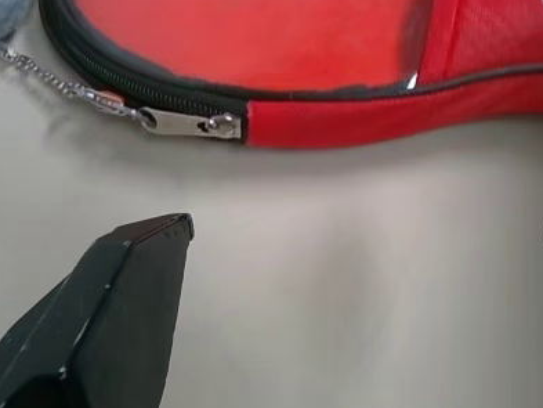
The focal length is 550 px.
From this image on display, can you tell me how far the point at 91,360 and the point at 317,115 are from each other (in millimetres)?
132

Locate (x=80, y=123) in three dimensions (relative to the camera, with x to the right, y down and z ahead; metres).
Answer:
(-0.071, -0.030, 0.211)

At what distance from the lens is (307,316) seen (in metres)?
0.180

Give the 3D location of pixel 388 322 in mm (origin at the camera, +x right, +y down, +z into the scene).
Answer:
(39, 39, 179)

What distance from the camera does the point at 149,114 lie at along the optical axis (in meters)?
0.192

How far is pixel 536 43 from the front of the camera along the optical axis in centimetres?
17.9

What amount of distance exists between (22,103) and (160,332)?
0.162 m

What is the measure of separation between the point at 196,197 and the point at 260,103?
0.042 m

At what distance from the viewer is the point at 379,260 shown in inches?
7.37

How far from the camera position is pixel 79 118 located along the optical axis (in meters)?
0.212

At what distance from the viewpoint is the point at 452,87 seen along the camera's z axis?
0.179 m

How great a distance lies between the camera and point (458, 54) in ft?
0.598

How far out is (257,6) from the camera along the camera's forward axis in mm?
211

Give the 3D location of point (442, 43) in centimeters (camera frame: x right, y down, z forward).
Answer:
(6.0, -5.7, 18.4)

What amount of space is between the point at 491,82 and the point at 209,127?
0.321ft

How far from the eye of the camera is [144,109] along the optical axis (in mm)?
191

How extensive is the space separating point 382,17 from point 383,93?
4.5 centimetres
